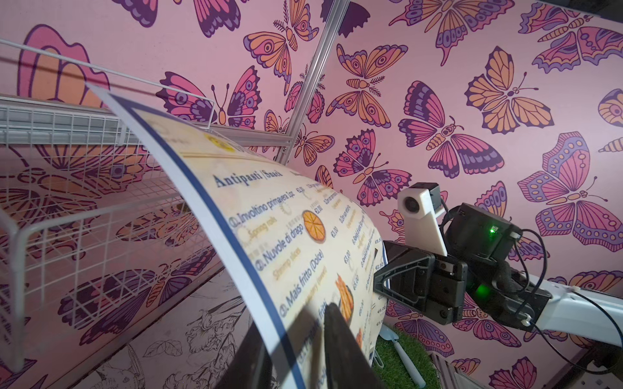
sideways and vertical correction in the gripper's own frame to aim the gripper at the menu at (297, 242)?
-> left: 0.2 centimeters and up: 2.3 centimeters
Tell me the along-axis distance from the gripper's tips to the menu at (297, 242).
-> 1.8 centimeters
